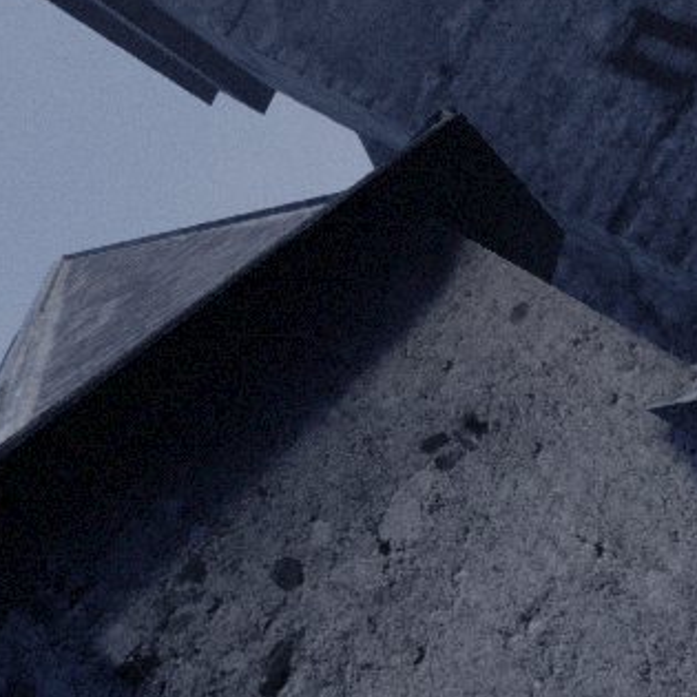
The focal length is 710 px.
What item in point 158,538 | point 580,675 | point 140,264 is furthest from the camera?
point 140,264

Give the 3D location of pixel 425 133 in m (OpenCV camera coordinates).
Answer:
(0.51, -1.37, 4.42)

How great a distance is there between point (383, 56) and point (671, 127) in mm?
3238

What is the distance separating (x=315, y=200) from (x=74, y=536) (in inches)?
117

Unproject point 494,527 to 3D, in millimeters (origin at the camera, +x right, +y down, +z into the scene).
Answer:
(754, 904, 3565)

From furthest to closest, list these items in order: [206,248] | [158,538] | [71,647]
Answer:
[206,248], [158,538], [71,647]

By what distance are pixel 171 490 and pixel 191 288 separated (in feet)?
5.93

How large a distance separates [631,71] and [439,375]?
14.0 ft

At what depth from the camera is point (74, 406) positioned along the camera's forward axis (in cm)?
335

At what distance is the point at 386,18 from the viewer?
779 cm

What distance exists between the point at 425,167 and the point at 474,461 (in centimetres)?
211

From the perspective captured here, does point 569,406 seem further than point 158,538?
Yes

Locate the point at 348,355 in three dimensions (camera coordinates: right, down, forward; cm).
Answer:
(2, 3, 426)

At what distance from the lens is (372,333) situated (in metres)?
4.35

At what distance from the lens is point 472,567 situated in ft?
11.3

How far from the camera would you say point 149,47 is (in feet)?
39.6

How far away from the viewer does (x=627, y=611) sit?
3.27 meters

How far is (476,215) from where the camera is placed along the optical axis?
5913 mm

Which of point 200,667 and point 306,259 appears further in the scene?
point 306,259

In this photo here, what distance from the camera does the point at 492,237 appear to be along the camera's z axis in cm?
649

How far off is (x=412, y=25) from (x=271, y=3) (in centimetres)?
197

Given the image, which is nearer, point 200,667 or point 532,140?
point 200,667

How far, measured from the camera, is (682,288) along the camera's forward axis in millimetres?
7373
